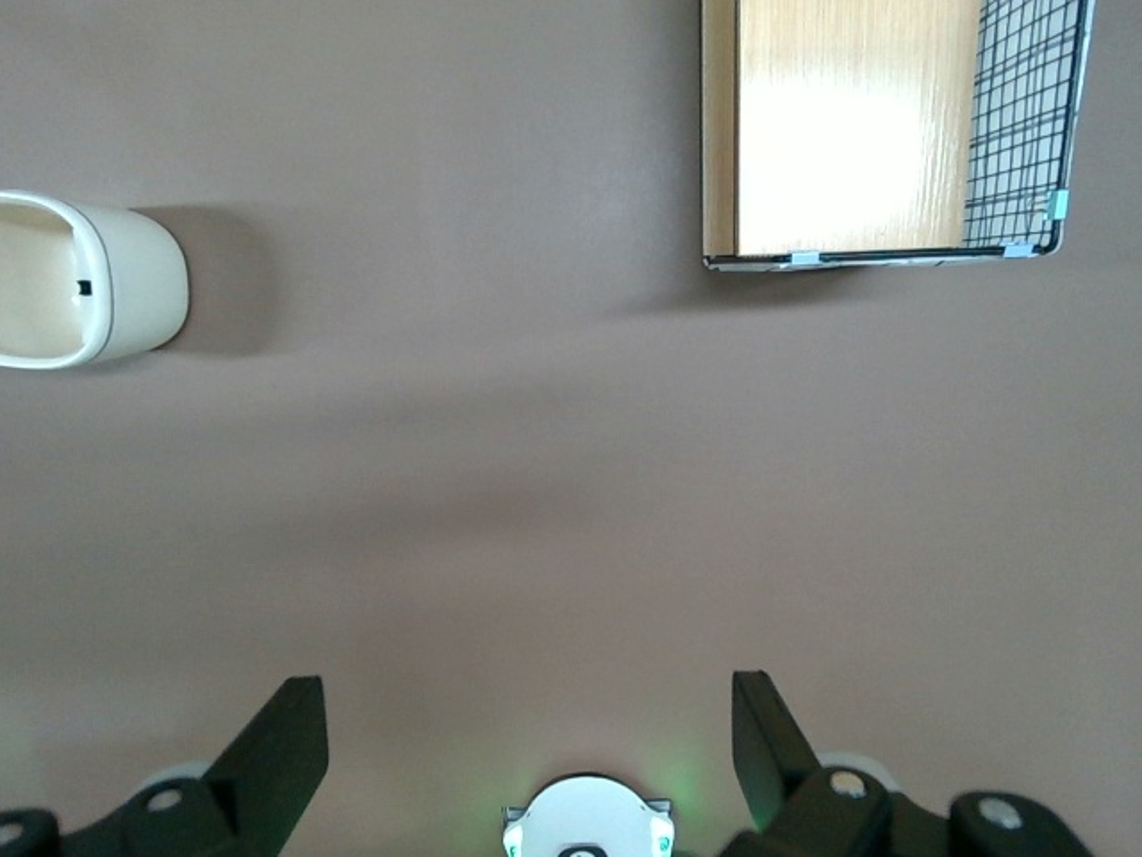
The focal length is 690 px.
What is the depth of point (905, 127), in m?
0.450
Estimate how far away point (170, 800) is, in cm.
12.6
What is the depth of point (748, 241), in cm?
46.6
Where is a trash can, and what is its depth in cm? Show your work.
Pixel: (124, 275)
Opposite edges: (95, 206), (95, 361)
Apparent size = 361 - 206 = 155 px
Actual size ≈ 11.8 cm
Depth = focal length * actual size / apparent size = 690 * 11.8 / 155 = 52.5 cm
